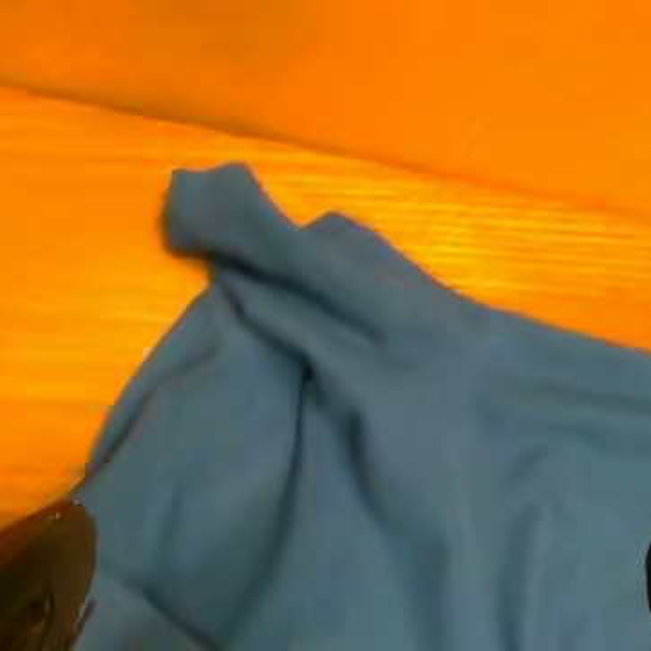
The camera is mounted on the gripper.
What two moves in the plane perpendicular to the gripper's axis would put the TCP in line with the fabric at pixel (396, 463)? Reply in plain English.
Shift 0.011 m right and 0.126 m down.
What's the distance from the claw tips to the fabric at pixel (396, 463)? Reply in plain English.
Looks like 0.213 m.
